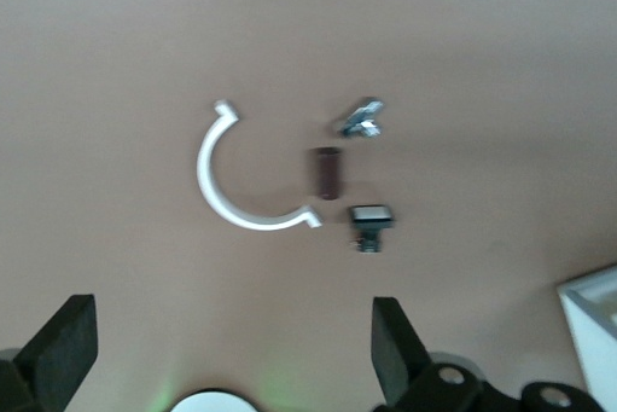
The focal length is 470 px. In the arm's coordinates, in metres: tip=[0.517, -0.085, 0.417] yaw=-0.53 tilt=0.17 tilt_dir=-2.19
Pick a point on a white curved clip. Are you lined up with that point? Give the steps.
White curved clip: pixel (233, 214)
Where the gripper would land: (259, 108)
Gap right in the image ≈ -0.036 m
Gap up in the image ≈ -0.135 m
Image right, in the arm's axes = (cos(yaw), sin(yaw)) = (cos(-0.53), sin(-0.53)) = (0.863, -0.506)
Image up, in the arm's axes = (-sin(yaw), cos(yaw)) = (0.506, 0.863)
Move = gap right × image right + gap up × image up = -0.036 × (0.863, -0.506) + (-0.135) × (0.506, 0.863) = (-0.099, -0.098) m
Goal = tip + move = (0.517, -0.085) + (-0.099, -0.098) = (0.418, -0.183) m
Length of the move = √((-0.099)² + (-0.098)²) = 0.139 m
Lined up (within 0.02 m)? 0.139 ≥ 0.02, so no
